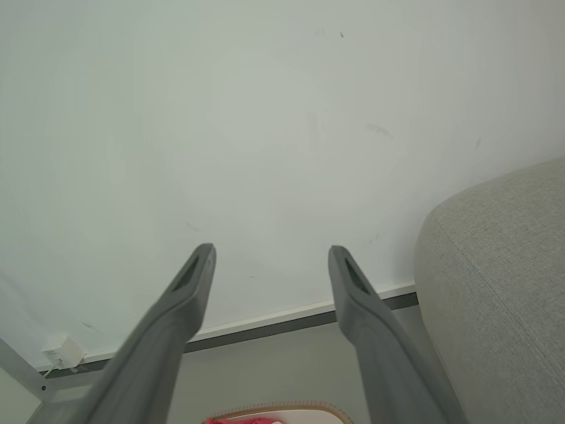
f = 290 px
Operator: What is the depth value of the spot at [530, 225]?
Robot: Roughly 12.0 in
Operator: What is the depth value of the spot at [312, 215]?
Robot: Roughly 24.1 in
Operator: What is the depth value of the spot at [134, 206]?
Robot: Roughly 24.7 in
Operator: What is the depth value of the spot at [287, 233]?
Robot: Roughly 24.9 in
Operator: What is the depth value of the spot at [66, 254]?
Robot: Roughly 27.5 in
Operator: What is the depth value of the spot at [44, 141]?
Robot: Roughly 22.7 in
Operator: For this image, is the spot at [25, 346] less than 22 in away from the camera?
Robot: No
